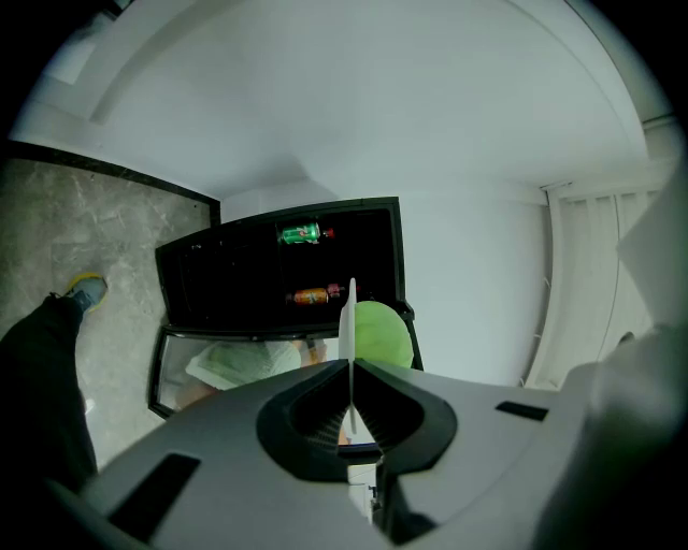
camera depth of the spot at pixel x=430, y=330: 943 mm
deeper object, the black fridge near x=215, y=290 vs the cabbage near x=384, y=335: the black fridge
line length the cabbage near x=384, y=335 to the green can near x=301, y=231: 468 mm
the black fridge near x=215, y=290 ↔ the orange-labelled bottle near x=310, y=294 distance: 439 mm
